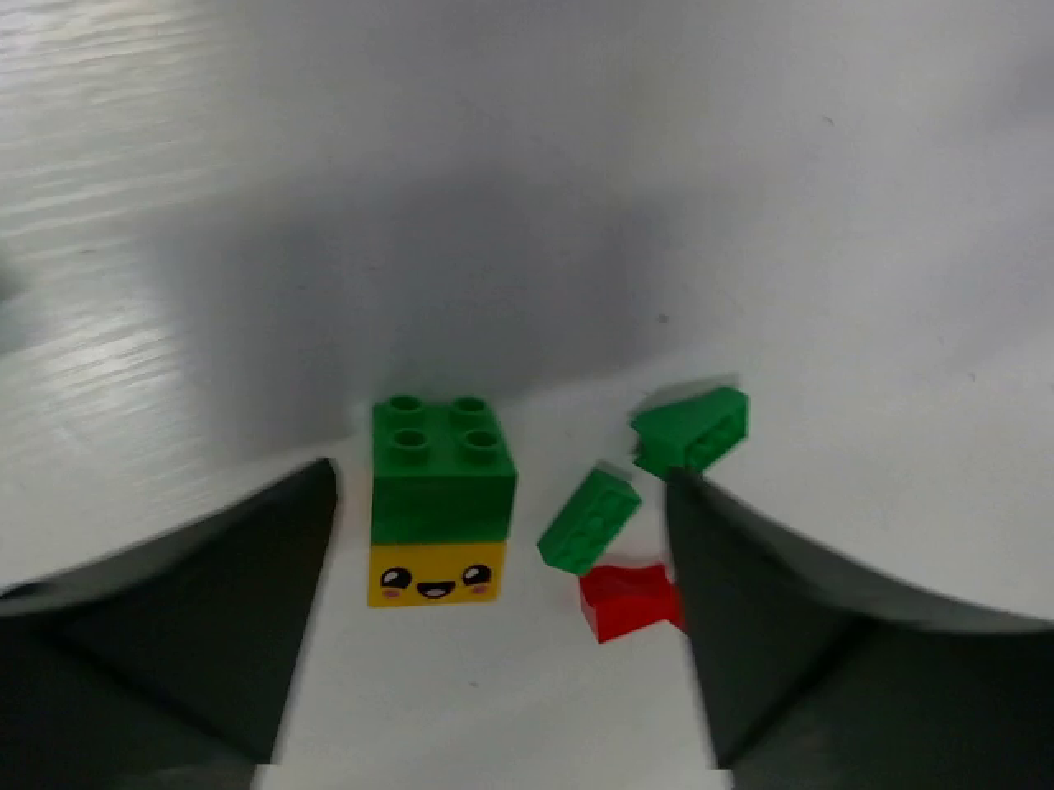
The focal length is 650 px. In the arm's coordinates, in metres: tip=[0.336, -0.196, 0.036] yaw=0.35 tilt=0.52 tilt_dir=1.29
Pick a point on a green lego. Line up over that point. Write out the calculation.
Green lego: at (445, 469)
Spot straight below the gripper: (499, 475)
Error right in the image ≈ -0.013 m
Error up in the image ≈ 0.007 m
Image right, in the arm's axes = (cos(yaw), sin(yaw)) = (cos(0.35), sin(0.35)) = (0.939, 0.343)
Image up, in the arm's axes = (-sin(yaw), cos(yaw)) = (-0.343, 0.939)
Move = error right × image right + error up × image up = -0.013 × (0.939, 0.343) + 0.007 × (-0.343, 0.939) = (-0.015, 0.002) m
Goal = tip + move = (0.336, -0.196) + (-0.015, 0.002) = (0.321, -0.194) m
Length of the move = √((-0.015)² + 0.002²) = 0.015 m
Lined up before the move (within 0.02 m)? 0.015 < 0.02, so yes
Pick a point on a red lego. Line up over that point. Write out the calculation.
Red lego: at (623, 599)
Spot straight below the gripper: (499, 475)
Error right in the image ≈ 0.046 m
Error up in the image ≈ -0.068 m
Image right, in the arm's axes = (cos(yaw), sin(yaw)) = (cos(0.35), sin(0.35)) = (0.939, 0.343)
Image up, in the arm's axes = (-sin(yaw), cos(yaw)) = (-0.343, 0.939)
Move = error right × image right + error up × image up = 0.046 × (0.939, 0.343) + (-0.068) × (-0.343, 0.939) = (0.067, -0.048) m
Goal = tip + move = (0.336, -0.196) + (0.067, -0.048) = (0.403, -0.244) m
Length of the move = √(0.067² + (-0.048)²) = 0.082 m
Lined up before the move (within 0.02 m)? 0.082 ≥ 0.02, so no
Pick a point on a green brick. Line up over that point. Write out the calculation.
Green brick: at (685, 435)
Spot straight below the gripper: (499, 475)
Error right in the image ≈ 0.057 m
Error up in the image ≈ -0.006 m (measured parallel to the ground, though from here the point appears above the landing spot)
Image right, in the arm's axes = (cos(yaw), sin(yaw)) = (cos(0.35), sin(0.35)) = (0.939, 0.343)
Image up, in the arm's axes = (-sin(yaw), cos(yaw)) = (-0.343, 0.939)
Move = error right × image right + error up × image up = 0.057 × (0.939, 0.343) + (-0.006) × (-0.343, 0.939) = (0.056, 0.014) m
Goal = tip + move = (0.336, -0.196) + (0.056, 0.014) = (0.392, -0.182) m
Length of the move = √(0.056² + 0.014²) = 0.058 m
Lined up before the move (within 0.02 m)? 0.058 ≥ 0.02, so no
